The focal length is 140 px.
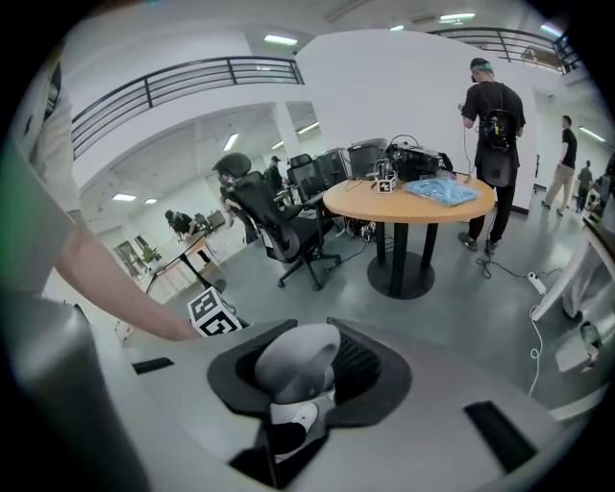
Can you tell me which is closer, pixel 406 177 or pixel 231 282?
pixel 406 177

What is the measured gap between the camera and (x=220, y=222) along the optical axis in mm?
5481

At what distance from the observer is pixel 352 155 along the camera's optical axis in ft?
6.983

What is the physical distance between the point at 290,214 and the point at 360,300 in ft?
4.305

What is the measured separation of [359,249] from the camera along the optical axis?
1603 mm

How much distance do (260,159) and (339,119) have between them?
4.211 m

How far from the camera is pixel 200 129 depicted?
241.8 cm

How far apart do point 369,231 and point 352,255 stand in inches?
15.12

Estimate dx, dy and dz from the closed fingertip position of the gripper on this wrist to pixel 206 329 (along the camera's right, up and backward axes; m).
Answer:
(-0.175, -0.092, -0.097)

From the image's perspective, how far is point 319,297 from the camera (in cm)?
123.7

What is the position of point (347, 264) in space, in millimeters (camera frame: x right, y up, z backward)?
(390, -183, -1464)

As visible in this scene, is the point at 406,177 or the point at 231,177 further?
the point at 231,177

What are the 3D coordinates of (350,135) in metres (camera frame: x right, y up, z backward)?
(0.853, 2.349, -2.548)

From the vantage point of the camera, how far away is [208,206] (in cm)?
525.1

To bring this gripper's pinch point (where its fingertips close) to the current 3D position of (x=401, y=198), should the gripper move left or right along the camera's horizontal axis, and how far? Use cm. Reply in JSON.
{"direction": "right", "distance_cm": 41.1}

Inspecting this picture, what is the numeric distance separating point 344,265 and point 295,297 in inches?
23.08

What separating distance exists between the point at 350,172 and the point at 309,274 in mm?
2294

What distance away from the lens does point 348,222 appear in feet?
5.899

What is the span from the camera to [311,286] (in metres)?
1.372

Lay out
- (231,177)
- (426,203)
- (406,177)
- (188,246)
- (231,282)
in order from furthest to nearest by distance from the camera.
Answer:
(231,282) → (188,246) → (231,177) → (406,177) → (426,203)

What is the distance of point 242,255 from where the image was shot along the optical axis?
2.448m

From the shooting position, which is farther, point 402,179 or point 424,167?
point 402,179

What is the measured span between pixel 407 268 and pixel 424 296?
31.4 cm

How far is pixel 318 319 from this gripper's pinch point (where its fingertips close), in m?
1.088

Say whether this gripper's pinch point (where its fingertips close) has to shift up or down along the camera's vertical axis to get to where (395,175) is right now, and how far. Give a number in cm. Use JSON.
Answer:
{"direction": "up", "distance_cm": 42.0}

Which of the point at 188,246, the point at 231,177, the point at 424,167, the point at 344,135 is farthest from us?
the point at 344,135

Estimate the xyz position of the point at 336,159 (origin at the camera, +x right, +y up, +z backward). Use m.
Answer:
(0.529, 1.689, -2.551)
